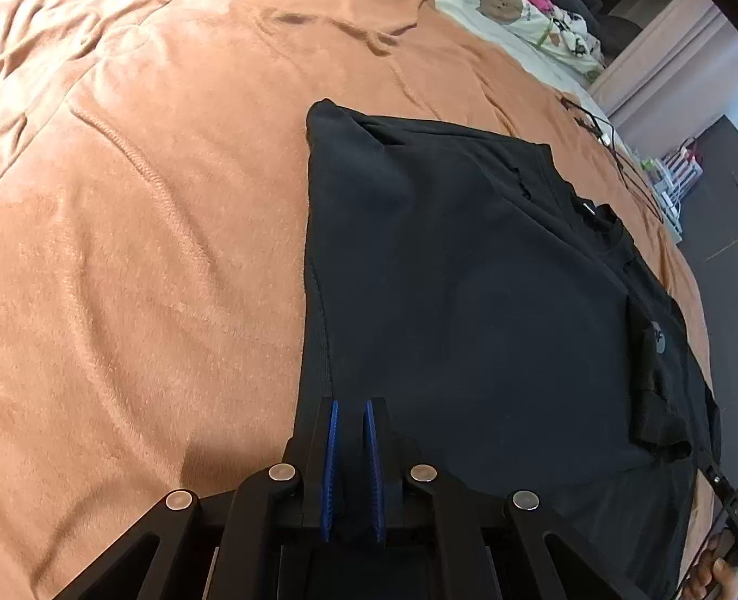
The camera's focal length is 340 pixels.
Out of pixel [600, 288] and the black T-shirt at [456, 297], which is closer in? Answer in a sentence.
Depth-wise, of pixel [600, 288] and the black T-shirt at [456, 297], the nearer is the black T-shirt at [456, 297].

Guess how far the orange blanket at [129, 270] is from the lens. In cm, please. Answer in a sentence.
The range from the camera to the orange blanket at [129, 270] is 11.8 cm.

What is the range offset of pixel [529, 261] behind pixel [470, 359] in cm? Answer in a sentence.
The front-to-back separation from pixel [470, 359] back to pixel [529, 261] is 5.4 cm.

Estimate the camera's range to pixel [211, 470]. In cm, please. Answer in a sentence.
Pixel [211, 470] lies at roughly 10.1 cm from the camera.

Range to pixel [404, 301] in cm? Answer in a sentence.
In this image, the depth of pixel [404, 301] is roughly 15.9 cm.

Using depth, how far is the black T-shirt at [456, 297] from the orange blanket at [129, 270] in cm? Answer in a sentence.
In the real scene, the black T-shirt at [456, 297] and the orange blanket at [129, 270] are separated by 16.1 cm, point to point.

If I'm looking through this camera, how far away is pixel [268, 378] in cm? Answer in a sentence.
Along the camera's viewing axis, pixel [268, 378] is 12.6 cm out.

